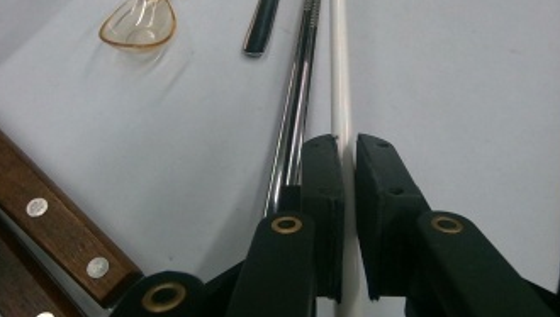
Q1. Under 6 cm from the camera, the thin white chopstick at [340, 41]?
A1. No

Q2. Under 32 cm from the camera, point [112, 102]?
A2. Yes

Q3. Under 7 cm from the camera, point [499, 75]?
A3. No

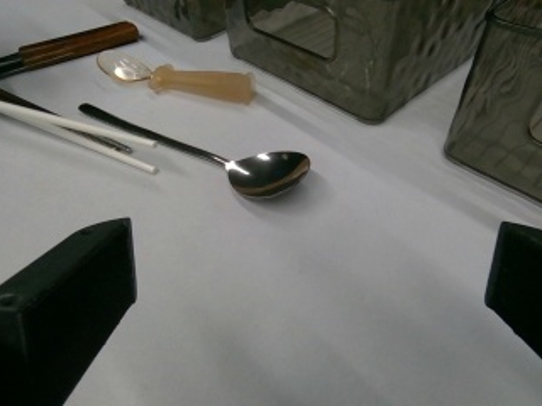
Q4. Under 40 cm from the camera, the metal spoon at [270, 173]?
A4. Yes

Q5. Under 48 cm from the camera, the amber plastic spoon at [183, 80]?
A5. Yes

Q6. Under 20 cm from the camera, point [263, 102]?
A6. No

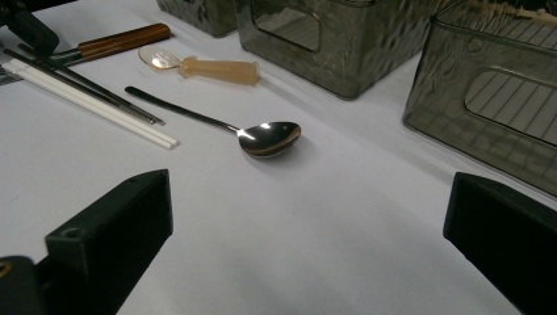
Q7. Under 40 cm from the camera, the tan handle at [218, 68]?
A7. Yes

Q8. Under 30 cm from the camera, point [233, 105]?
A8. Yes

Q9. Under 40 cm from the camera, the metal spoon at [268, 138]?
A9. Yes

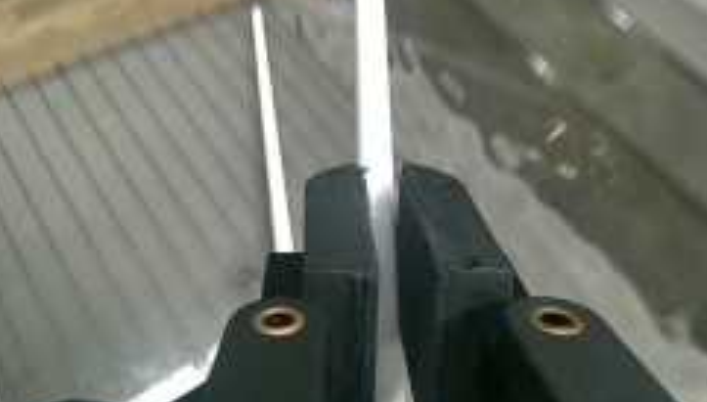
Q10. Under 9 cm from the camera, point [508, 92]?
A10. No

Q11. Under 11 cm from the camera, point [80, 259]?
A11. No

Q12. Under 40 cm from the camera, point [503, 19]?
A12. Yes

